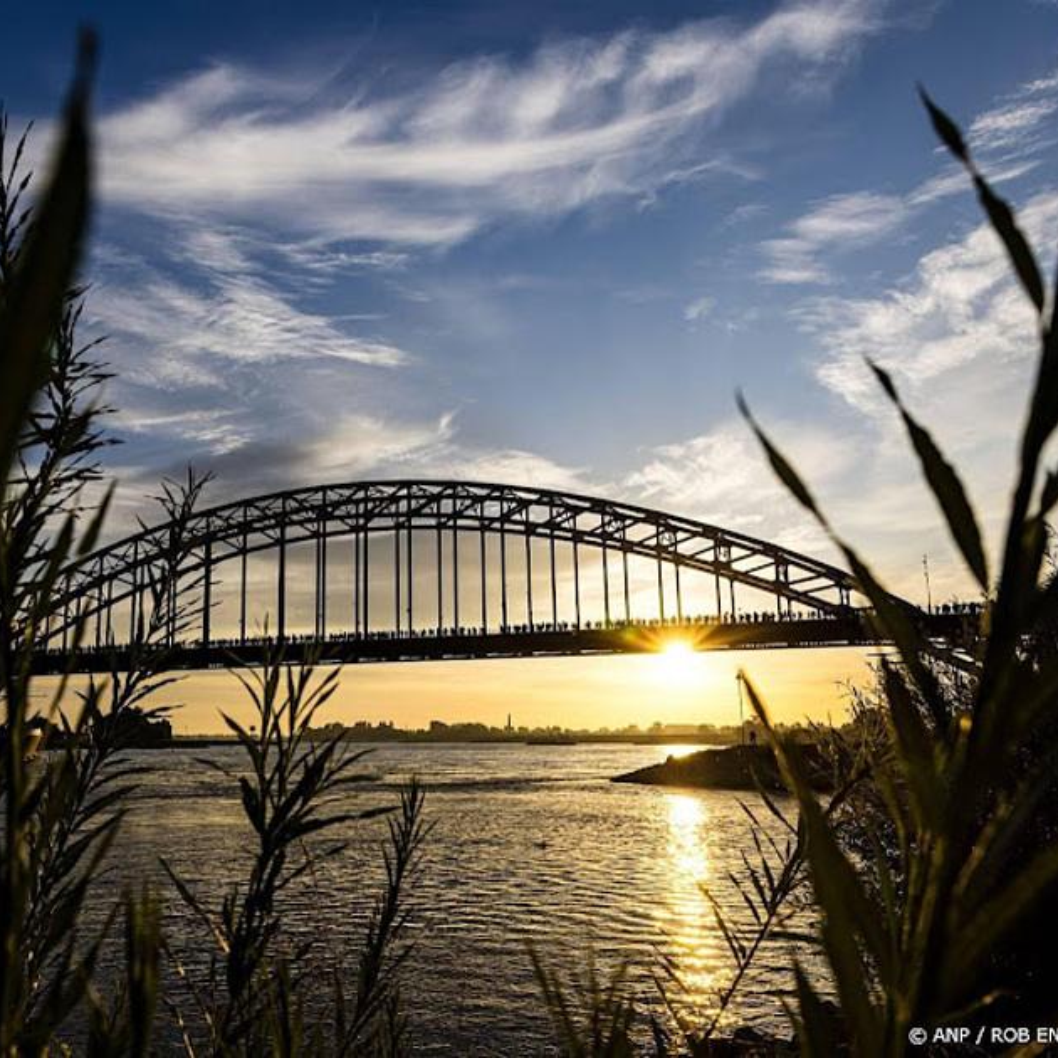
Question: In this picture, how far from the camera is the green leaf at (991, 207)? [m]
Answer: roughly 0.426 m

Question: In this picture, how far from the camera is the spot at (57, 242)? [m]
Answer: roughly 0.417 m

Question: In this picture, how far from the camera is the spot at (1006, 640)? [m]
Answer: roughly 0.424 m

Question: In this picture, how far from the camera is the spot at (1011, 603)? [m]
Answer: roughly 0.424 m

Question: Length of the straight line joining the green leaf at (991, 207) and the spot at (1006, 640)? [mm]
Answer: roughly 138 mm

